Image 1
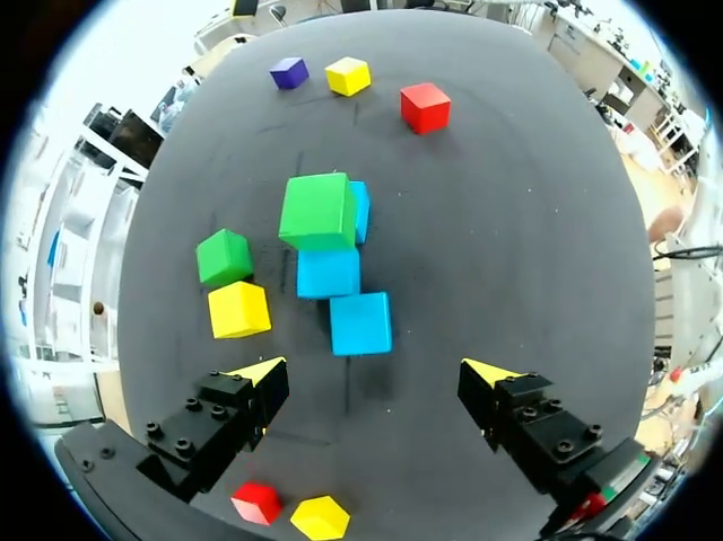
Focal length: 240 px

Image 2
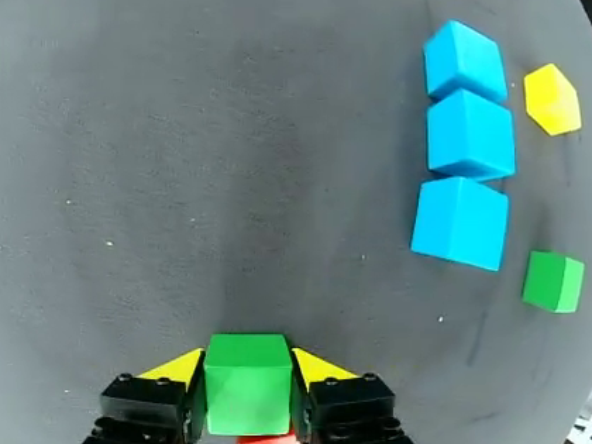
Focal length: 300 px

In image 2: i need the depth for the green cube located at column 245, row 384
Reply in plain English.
The green cube located at column 245, row 384 sits about 82 mm away.

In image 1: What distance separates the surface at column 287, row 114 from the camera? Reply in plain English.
About 192 mm from the camera.

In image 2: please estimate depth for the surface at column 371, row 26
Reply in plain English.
About 122 mm from the camera.

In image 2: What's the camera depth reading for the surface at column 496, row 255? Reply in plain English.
Close to 98 mm.

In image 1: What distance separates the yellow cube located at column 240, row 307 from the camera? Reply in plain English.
It's 128 mm away.

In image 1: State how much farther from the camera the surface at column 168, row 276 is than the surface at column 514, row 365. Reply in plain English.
by 43 mm

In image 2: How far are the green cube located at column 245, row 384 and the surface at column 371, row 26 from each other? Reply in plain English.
Around 163 mm, point to point.

